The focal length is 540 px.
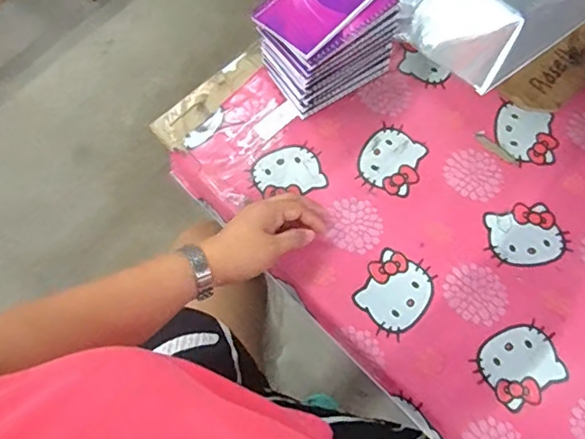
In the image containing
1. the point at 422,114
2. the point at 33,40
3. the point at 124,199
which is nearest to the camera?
the point at 422,114

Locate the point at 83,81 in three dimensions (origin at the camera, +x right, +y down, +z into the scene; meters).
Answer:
(-0.594, -0.397, 1.533)

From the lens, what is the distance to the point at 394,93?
654mm

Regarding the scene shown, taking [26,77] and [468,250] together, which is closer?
[468,250]

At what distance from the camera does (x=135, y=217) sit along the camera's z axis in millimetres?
1403

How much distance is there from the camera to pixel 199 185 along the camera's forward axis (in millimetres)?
637

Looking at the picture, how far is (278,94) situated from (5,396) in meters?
0.473

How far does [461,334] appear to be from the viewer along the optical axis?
56.0 cm

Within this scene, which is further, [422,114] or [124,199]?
[124,199]

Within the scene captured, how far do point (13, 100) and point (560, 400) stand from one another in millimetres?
1512

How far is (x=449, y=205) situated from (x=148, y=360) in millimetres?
389

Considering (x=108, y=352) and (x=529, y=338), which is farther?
(x=529, y=338)

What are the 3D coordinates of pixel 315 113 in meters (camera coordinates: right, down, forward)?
(0.030, -0.132, 0.650)

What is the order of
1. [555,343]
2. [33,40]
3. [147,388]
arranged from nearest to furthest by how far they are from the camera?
[147,388] → [555,343] → [33,40]

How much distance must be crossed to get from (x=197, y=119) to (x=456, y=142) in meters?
0.315

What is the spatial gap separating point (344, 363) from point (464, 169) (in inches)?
28.78

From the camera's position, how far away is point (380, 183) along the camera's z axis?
2.029ft

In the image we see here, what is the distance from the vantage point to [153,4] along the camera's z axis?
1622mm

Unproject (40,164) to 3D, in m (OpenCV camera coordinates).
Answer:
(-0.665, -0.149, 1.442)

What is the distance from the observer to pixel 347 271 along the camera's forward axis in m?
0.586

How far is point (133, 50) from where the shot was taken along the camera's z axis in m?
1.572

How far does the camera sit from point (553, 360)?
0.544m

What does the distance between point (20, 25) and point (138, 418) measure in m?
1.587
